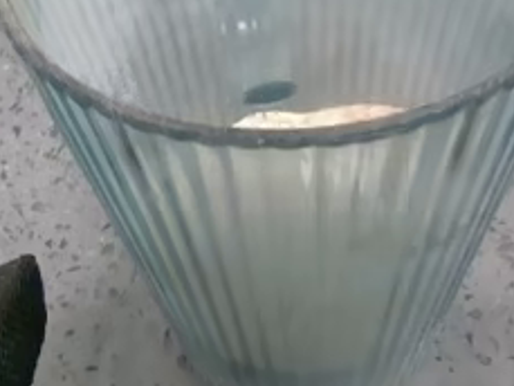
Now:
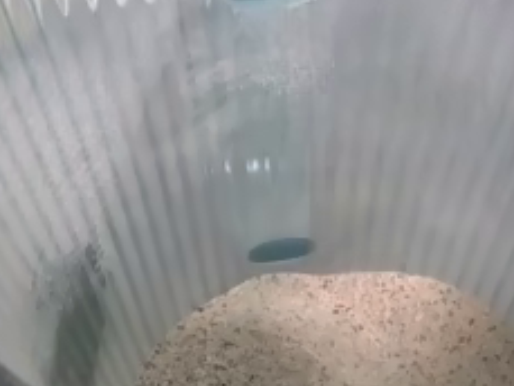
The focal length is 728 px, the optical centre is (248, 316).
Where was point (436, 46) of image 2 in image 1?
out of view
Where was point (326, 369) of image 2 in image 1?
hidden
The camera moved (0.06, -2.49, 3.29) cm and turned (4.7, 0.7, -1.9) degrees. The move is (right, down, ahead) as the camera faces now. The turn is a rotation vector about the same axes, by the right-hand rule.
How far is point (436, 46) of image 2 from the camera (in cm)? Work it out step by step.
Match in image 1: out of view, so can't triangulate
Depth by eye ≈ 12.4 cm
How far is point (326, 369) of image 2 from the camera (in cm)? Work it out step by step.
Match in image 1: hidden, so can't triangulate
Depth by eye ≈ 15.8 cm
